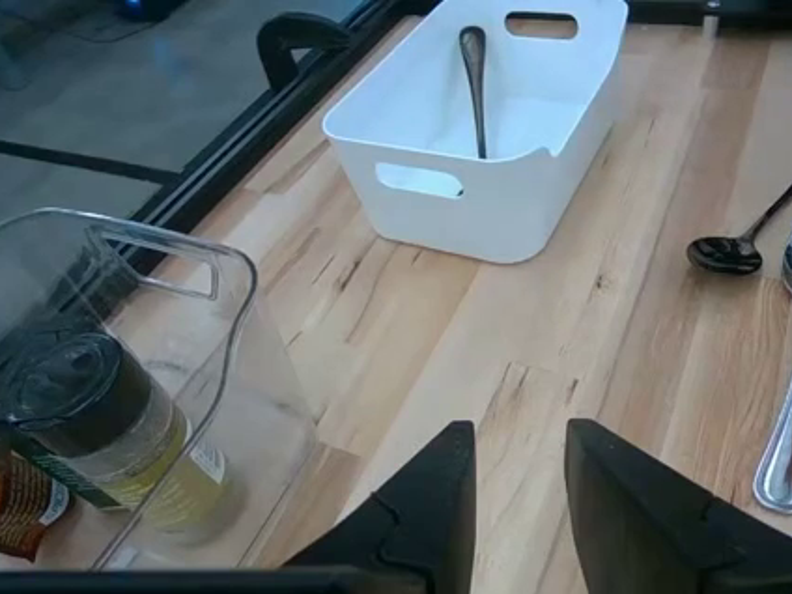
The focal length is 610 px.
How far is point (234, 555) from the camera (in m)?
0.28
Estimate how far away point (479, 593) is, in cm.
25.6
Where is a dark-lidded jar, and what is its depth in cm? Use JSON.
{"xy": [92, 408], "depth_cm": 21.2}
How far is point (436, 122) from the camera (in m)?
0.46
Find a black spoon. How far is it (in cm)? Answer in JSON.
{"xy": [723, 254], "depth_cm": 33.6}
